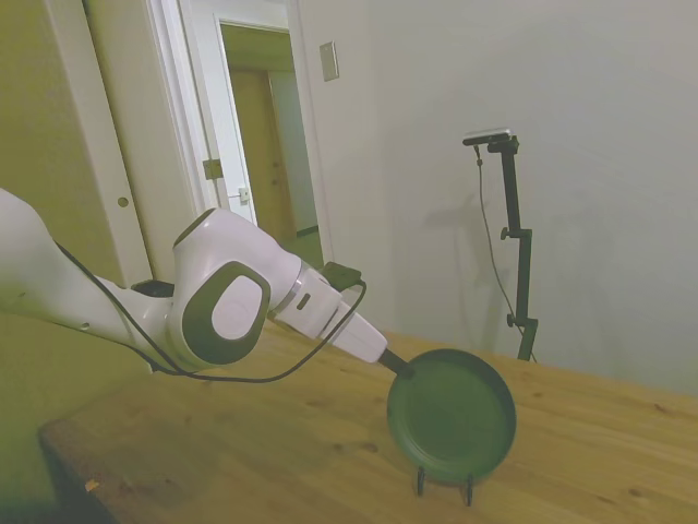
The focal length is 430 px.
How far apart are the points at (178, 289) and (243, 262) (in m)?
0.074
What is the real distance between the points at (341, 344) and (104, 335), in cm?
26.8
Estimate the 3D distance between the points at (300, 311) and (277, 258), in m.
0.070
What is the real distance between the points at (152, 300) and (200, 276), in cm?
11.4
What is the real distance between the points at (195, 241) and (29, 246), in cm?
14.6
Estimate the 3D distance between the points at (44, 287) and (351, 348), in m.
0.317
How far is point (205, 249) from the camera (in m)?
0.469
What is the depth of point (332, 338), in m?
0.497
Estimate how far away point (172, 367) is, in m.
0.507
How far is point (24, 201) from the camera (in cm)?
37.8
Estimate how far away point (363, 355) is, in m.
0.509
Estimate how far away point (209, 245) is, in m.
0.471
